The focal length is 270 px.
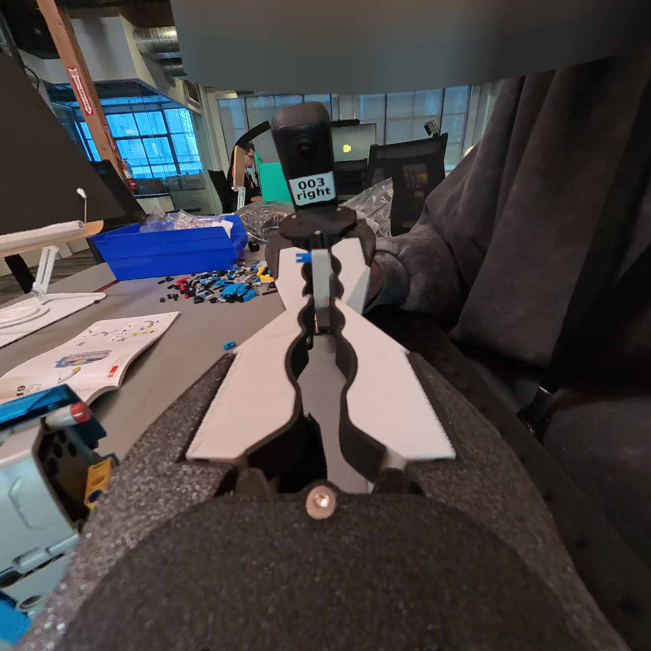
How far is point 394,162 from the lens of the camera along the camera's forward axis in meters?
1.454

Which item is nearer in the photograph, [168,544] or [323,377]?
[168,544]

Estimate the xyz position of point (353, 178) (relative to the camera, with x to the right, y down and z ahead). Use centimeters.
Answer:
(34.6, -179.4, 333.4)

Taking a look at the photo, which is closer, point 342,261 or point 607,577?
point 607,577

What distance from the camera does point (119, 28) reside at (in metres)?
3.987

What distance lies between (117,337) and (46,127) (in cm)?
44.1

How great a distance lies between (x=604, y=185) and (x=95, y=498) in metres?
0.305

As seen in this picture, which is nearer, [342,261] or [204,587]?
[204,587]

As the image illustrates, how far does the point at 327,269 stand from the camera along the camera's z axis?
0.135 meters

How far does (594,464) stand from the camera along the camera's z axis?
0.155 meters

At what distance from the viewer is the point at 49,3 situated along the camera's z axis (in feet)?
9.667

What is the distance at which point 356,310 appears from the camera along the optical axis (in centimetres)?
18.3

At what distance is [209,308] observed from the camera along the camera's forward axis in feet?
1.524

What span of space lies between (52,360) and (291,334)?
375 millimetres

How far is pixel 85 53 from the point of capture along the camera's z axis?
4.065 metres

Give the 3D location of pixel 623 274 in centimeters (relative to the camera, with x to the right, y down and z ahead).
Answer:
(16.1, -2.8, 14.8)

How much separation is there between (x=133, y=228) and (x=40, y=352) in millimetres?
481

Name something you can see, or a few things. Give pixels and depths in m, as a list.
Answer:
- desk (197, 338): 0.375 m
- grey beam (321, 281): 0.137 m
